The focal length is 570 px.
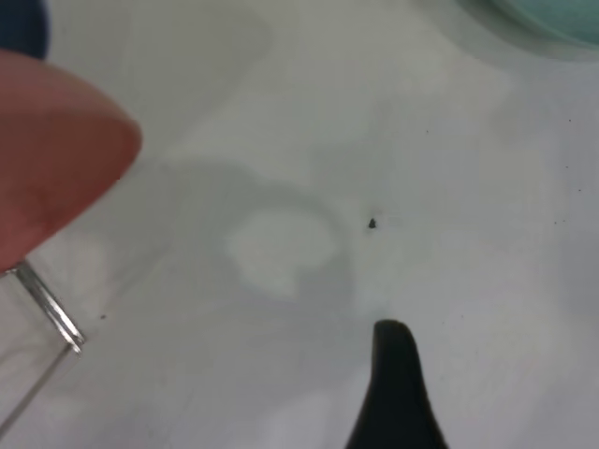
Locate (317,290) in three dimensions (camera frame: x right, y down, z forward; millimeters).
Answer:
(5, 27, 262)

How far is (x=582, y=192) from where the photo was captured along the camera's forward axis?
0.304m

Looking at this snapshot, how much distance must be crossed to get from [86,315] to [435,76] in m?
0.190

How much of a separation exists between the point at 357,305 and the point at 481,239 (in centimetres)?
7.3

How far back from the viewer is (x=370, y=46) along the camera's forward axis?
26.6 centimetres

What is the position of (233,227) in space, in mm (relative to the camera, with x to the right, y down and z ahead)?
(-32, -2, 249)

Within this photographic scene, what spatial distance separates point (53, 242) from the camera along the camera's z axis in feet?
0.749

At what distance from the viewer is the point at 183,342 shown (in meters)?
0.244

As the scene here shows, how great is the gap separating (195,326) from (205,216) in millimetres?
48

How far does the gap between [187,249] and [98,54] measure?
0.086m

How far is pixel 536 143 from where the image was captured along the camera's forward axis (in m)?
0.294

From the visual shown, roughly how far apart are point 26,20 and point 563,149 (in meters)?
0.255

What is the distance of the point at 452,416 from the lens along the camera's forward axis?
0.284 m

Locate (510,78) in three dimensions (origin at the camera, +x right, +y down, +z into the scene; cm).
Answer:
(10.2, -7.7, 28.8)

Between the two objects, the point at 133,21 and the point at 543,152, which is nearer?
the point at 133,21

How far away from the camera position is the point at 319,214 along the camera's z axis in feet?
0.855

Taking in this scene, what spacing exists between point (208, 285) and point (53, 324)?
0.203 ft

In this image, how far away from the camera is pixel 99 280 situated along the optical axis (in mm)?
234

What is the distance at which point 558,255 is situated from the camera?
300mm

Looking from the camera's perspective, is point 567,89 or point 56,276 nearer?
point 56,276

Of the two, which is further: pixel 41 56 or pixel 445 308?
pixel 445 308
